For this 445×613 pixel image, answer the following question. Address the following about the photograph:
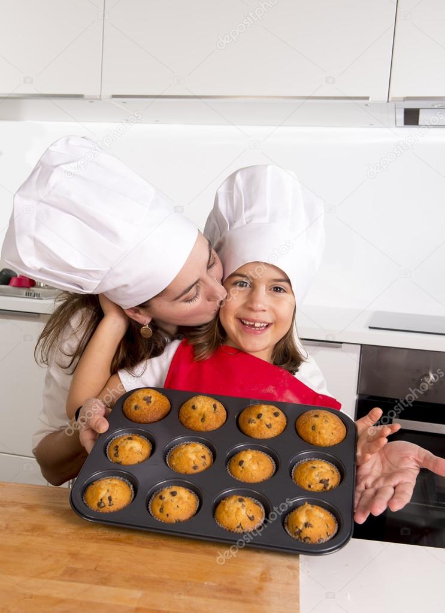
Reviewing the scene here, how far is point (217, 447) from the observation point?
100 centimetres

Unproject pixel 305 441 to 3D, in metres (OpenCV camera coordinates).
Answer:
(0.15, 0.25, 1.02)

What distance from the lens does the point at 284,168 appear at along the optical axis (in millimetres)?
2629

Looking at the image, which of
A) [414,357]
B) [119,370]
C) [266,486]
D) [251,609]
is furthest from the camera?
[414,357]

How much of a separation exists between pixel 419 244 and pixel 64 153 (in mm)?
1929

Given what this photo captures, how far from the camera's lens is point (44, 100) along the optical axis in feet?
8.14

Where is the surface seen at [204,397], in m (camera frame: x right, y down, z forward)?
(-0.03, 0.18, 1.07)

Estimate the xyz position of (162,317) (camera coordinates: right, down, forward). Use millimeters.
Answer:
(-138, 26, 1251)

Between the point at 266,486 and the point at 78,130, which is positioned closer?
the point at 266,486

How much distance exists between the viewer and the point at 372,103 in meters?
2.16

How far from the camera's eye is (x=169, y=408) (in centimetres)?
110

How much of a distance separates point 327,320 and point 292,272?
1.09m

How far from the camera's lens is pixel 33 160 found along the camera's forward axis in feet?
9.48

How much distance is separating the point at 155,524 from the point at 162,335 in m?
0.63

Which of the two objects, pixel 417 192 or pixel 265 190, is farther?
pixel 417 192

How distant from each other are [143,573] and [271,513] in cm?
22

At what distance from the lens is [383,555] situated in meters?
0.80

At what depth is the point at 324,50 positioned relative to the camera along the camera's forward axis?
214 centimetres

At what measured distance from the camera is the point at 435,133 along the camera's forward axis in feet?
8.16

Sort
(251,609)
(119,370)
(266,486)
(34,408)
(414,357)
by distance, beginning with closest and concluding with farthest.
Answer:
1. (251,609)
2. (266,486)
3. (119,370)
4. (414,357)
5. (34,408)

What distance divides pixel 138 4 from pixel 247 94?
590 millimetres

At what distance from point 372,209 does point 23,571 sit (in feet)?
7.42

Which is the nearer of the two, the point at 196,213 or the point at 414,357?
the point at 414,357
